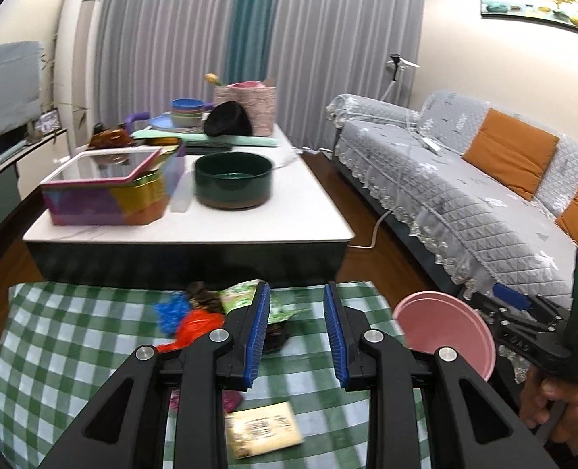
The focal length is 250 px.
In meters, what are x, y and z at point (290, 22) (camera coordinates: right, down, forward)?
(-0.009, -1.742, 1.486)

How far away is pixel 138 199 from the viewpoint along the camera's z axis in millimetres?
307

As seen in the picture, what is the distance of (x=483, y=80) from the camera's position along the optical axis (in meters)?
1.054

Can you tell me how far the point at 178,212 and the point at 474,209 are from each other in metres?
0.797

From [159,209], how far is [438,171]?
919 mm

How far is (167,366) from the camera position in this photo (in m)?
0.068

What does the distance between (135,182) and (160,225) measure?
78 millimetres

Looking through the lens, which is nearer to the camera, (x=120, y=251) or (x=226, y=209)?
(x=120, y=251)

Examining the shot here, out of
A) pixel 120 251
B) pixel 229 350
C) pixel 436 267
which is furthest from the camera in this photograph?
pixel 436 267

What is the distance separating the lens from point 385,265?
0.970m

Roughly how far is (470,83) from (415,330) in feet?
5.856

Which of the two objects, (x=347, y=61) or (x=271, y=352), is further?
(x=347, y=61)

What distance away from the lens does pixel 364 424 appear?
0.735 ft

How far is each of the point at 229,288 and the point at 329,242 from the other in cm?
16.1

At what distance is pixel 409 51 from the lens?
66.01 inches

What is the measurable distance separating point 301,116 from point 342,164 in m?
0.750

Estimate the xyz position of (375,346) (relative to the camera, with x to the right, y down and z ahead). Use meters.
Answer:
(0.028, 0.037, 0.072)

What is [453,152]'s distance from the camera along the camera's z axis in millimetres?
1254

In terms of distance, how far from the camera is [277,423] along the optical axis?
20.4 centimetres

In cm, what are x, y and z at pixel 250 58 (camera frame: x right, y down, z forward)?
(-32.3, -138.4, 158.9)

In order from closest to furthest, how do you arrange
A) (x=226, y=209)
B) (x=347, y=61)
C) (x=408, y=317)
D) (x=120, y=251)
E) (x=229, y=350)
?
(x=229, y=350) → (x=120, y=251) → (x=226, y=209) → (x=408, y=317) → (x=347, y=61)

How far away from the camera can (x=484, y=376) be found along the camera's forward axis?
0.966ft

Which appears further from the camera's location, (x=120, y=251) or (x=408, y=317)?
(x=408, y=317)
